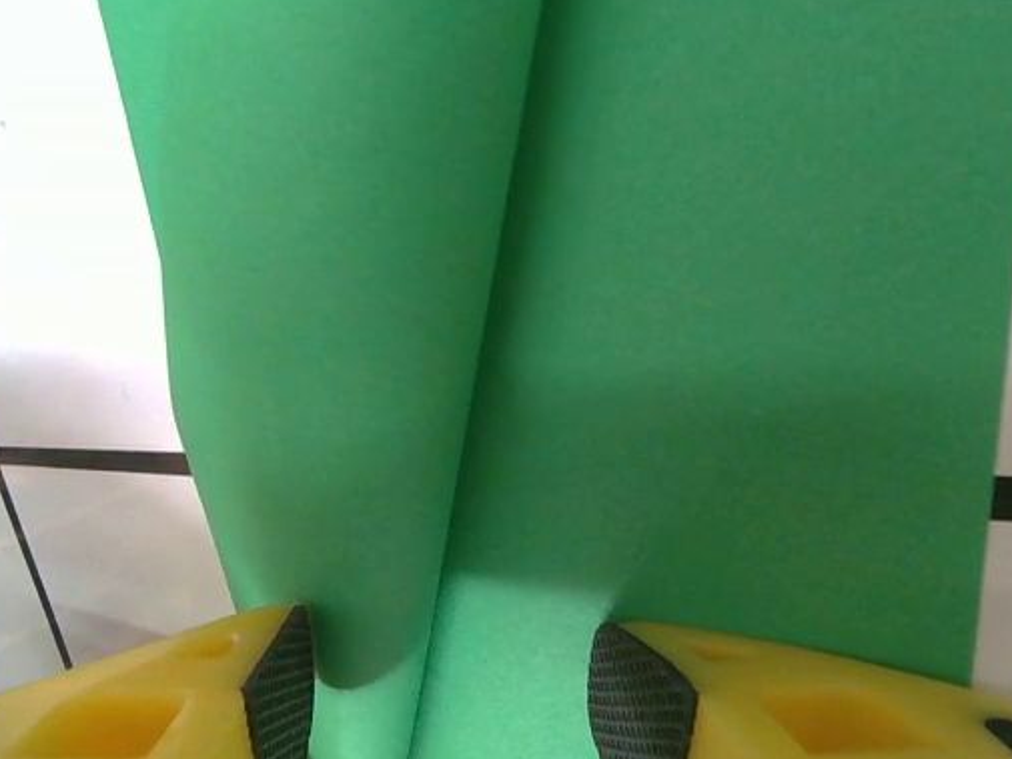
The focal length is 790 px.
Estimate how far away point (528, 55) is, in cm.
6.6
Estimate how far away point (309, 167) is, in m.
0.07
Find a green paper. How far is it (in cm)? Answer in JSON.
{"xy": [732, 431], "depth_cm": 6.7}
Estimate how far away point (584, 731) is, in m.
0.08
